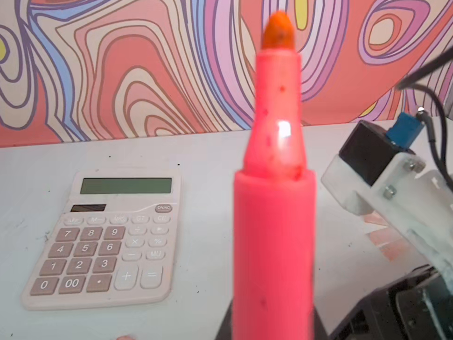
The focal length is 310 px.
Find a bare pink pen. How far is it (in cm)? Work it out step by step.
Location: (264, 219)
Edges: (234, 216), (314, 218)
Apparent size = sqrt((314 - 234)^2 + (218 - 216)^2) = 80 px
Physical size ≈ 1.3 cm
Distance = focal length * physical size / apparent size = 310 * 1.3 / 80 = 5.0 cm
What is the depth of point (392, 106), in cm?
75.9
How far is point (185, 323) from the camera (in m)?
0.266
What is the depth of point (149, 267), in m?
0.289
